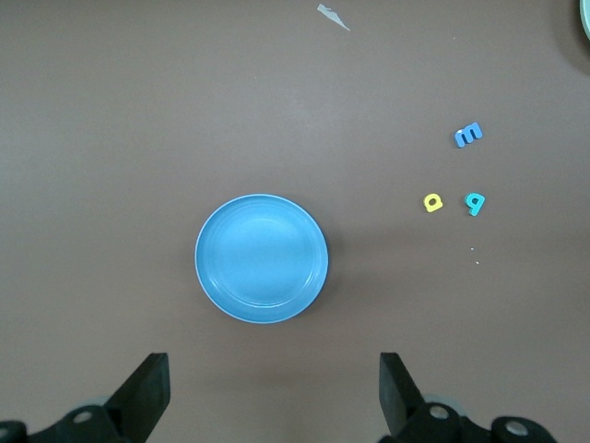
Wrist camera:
1. does the camera sit more than 0.36m from the spot at (214, 372)
1. No 2. Yes
2
2. Where along the depth axis is the spot at (94, 330), counting from the camera?
1. 0.58m 2. 0.29m
1
3. For this image, determine the depth of the spot at (233, 143).
1. 0.29m 2. 0.53m
2
4. is the spot at (374, 424) nearer to camera compared to the spot at (556, 93)
1. No 2. Yes
1
5. What is the distance between the camera and the spot at (112, 146)?
1. 0.37m 2. 0.53m
2
